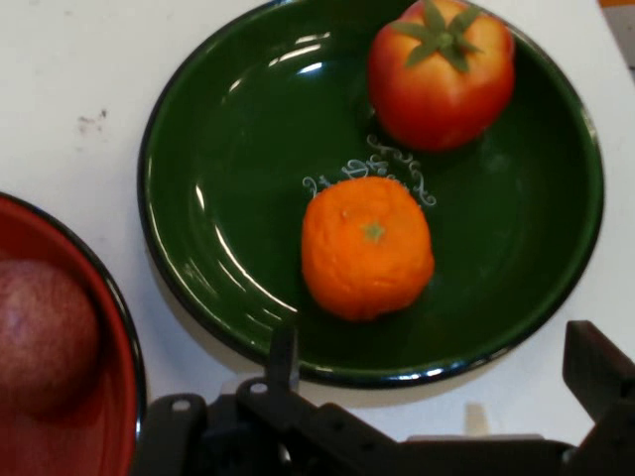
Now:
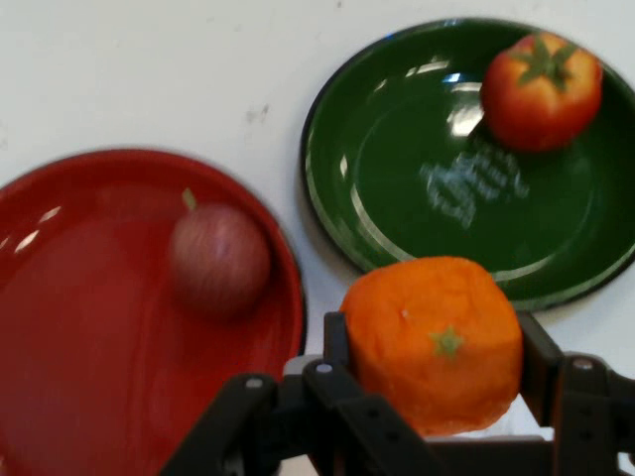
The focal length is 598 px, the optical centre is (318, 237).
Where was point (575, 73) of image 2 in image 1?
[479, 46]
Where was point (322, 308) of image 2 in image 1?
[178, 388]
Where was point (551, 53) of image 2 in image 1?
[446, 21]
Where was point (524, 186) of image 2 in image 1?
[431, 196]
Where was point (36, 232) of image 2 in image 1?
out of view
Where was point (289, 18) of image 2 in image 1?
[125, 0]
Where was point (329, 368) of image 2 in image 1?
on the gripper
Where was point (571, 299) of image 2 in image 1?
[499, 349]
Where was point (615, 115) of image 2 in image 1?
[534, 97]
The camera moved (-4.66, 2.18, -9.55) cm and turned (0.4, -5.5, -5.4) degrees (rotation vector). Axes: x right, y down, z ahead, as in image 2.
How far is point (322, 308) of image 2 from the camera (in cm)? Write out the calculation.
In image 1: (178, 388)
Lens distortion: small
Corrected for the turn = (178, 388) rotated by (-0.4, 5.5, 5.4) degrees = (224, 379)
Parallax in x = 224 - 322 = -98 px
Pixels from centre = 224 - 318 = -94 px
Depth = (focal length · move right - pixels from centre · move ahead) / parallax = (598 · (-4.66) - (-94) · (-9.55)) / (-98) = (-2786.68 - 897.7) / (-98) = -3684.38 / (-98) = 37.6 cm
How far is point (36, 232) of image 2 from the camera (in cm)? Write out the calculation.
In image 1: out of view, so can't triangulate
Depth by eye ≈ 41.5 cm
